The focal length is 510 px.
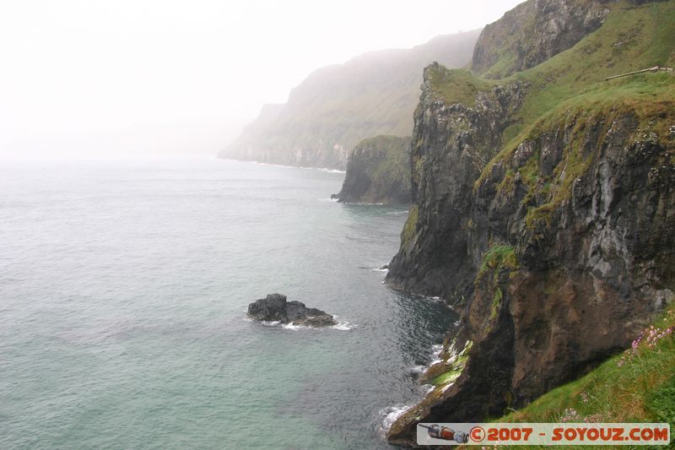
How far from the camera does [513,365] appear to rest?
3959cm

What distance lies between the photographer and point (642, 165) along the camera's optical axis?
32219 millimetres

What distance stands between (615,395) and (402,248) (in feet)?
185

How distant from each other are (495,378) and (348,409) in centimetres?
1224

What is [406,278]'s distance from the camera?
238 ft

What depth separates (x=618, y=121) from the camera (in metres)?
34.9

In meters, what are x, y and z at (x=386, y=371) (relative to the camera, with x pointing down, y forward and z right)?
(13.93, 48.69, 4.71)

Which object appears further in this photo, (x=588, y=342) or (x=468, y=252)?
(x=468, y=252)

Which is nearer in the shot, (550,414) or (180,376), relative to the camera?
(550,414)

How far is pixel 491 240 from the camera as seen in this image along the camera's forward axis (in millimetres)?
52062

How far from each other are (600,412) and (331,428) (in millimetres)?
24369

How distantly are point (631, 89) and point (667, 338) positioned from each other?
997 inches

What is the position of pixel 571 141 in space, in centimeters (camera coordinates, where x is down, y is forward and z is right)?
(-665, 4062, 1864)

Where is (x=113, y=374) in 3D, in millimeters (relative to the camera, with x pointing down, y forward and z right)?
(14021, 47906, -21032)

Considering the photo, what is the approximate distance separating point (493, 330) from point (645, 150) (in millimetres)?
17298

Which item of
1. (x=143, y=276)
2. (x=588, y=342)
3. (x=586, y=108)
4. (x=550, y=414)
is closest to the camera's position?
(x=550, y=414)

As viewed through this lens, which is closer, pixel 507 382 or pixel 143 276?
pixel 507 382

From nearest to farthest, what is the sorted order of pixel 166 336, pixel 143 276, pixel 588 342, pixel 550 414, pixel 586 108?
pixel 550 414 < pixel 588 342 < pixel 586 108 < pixel 166 336 < pixel 143 276

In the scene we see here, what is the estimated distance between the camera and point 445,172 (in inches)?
2746

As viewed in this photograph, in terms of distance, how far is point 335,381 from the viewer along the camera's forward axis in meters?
47.1

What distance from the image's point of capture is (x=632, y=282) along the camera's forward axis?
107ft

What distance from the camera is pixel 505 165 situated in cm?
5184

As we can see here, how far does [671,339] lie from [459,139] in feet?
168
